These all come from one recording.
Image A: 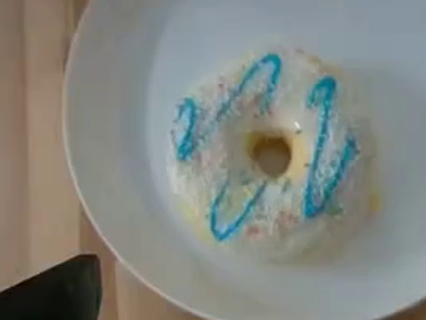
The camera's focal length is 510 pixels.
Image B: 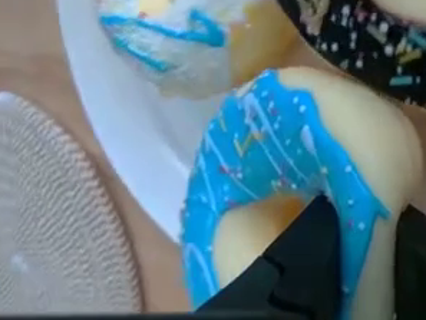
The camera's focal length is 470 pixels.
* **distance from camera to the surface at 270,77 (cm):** 10.6
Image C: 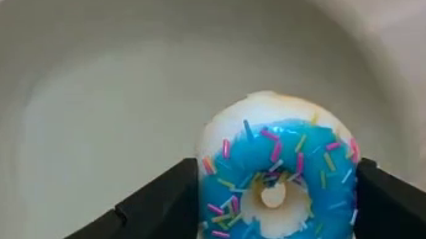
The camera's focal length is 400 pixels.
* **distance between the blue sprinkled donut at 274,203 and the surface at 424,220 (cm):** 3.6
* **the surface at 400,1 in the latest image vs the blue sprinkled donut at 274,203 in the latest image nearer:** blue sprinkled donut at 274,203 in the latest image
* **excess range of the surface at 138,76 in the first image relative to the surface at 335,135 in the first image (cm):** 4.7
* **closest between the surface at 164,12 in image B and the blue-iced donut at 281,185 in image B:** blue-iced donut at 281,185 in image B
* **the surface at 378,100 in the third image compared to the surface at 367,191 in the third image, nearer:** surface at 367,191 in the third image
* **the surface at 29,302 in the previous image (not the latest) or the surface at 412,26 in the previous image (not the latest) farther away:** surface at 29,302 in the previous image (not the latest)
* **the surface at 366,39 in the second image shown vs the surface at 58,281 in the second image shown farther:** surface at 58,281 in the second image shown
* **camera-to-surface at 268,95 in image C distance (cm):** 9.8
